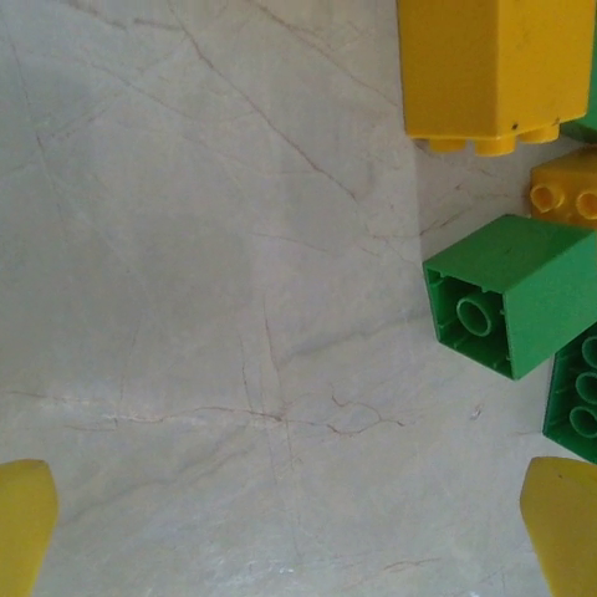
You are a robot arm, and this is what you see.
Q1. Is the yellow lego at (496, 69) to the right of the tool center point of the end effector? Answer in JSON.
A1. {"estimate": true}

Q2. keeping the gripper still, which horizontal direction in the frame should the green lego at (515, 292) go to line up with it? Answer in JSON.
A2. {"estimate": "left"}

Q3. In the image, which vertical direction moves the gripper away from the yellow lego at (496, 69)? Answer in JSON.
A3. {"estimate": "down"}

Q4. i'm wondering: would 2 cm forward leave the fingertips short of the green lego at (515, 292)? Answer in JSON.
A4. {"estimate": true}

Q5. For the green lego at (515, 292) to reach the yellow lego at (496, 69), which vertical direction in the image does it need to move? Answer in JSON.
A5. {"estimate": "up"}

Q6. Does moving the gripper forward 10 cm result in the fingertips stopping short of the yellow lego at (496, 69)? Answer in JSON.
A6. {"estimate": false}

